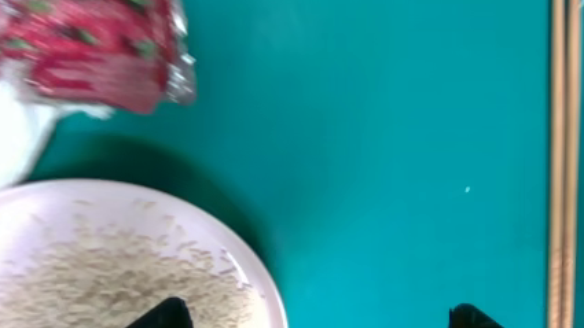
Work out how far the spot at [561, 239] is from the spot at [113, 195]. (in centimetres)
Straight line: 25.6 centimetres.

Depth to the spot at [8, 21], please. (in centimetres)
Somewhere near 17.4 centimetres.

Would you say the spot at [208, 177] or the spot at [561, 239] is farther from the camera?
I think the spot at [561, 239].

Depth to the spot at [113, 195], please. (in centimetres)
Close to 20.5 centimetres.

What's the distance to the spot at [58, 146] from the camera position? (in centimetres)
21.0 centimetres, roughly.

